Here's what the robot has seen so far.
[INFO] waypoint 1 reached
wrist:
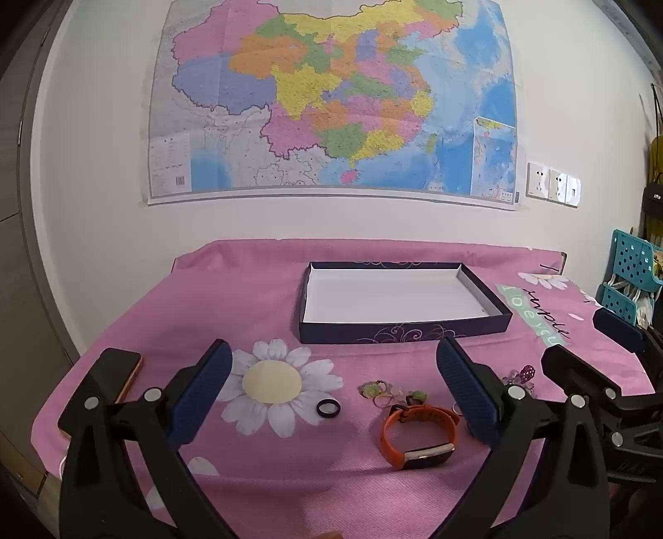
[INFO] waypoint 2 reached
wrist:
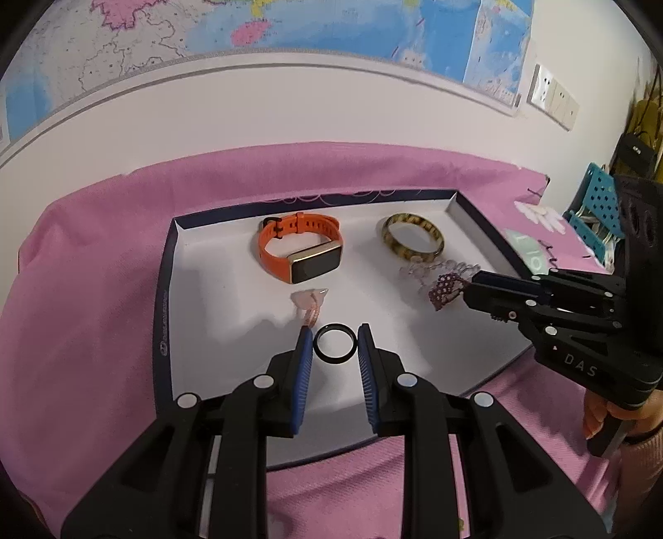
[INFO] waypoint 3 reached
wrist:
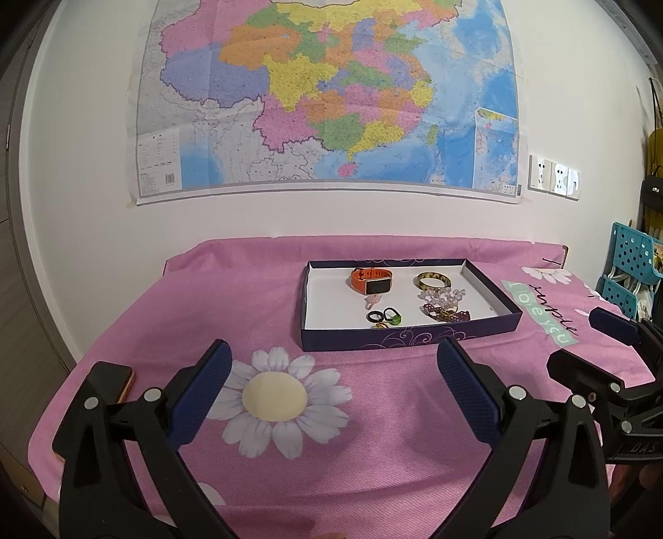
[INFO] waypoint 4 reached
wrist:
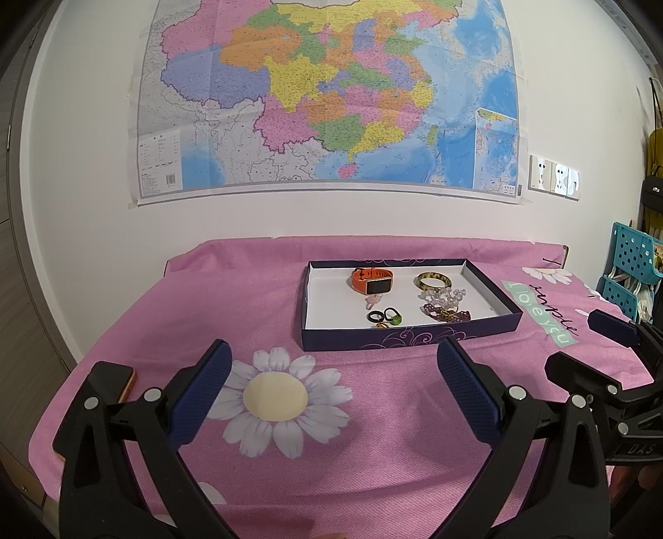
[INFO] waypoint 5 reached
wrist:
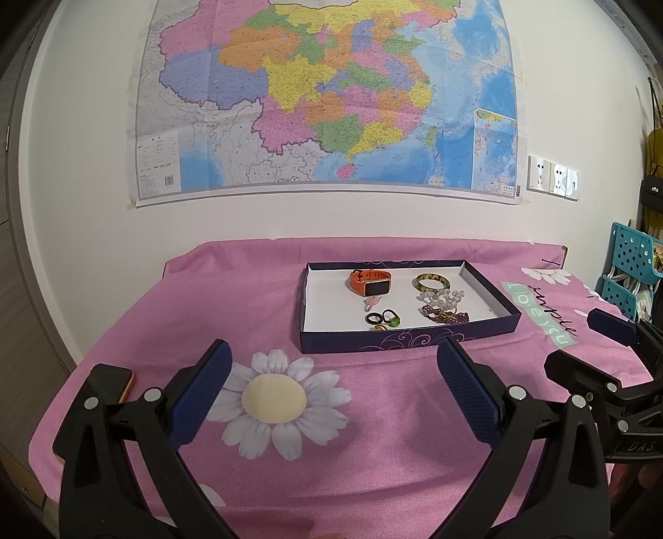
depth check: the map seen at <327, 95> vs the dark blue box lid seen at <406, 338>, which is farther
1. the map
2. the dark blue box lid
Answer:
1
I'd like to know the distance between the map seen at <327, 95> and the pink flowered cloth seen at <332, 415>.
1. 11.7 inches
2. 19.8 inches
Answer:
2
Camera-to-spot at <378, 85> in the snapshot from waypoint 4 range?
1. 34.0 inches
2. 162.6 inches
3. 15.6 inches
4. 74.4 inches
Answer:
3
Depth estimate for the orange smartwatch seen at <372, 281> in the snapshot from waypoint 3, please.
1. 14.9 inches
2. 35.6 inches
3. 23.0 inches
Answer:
1
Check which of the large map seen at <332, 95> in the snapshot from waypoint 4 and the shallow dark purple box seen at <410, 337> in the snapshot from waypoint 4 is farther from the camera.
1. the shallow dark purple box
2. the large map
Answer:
2
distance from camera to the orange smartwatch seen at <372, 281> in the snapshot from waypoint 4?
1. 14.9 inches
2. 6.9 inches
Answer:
1
